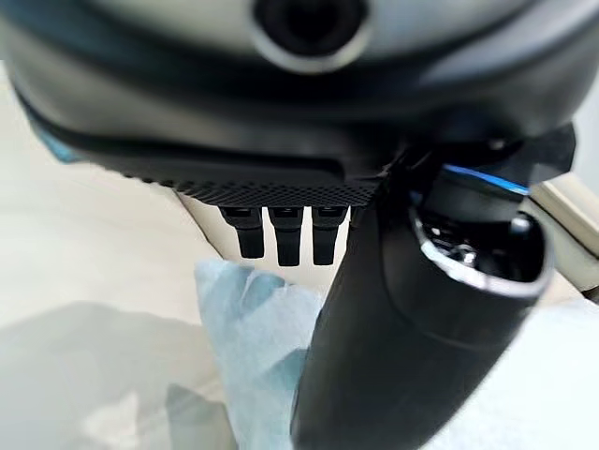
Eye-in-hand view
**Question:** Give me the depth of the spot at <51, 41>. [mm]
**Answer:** 40 mm

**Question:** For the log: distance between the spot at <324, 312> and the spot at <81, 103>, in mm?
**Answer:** 75 mm

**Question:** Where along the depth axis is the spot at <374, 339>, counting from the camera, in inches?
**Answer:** 2.5 in

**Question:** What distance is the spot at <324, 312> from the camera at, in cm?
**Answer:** 8.9 cm

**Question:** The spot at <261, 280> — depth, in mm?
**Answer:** 200 mm

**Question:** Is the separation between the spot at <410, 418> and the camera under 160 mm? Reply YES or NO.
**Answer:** YES

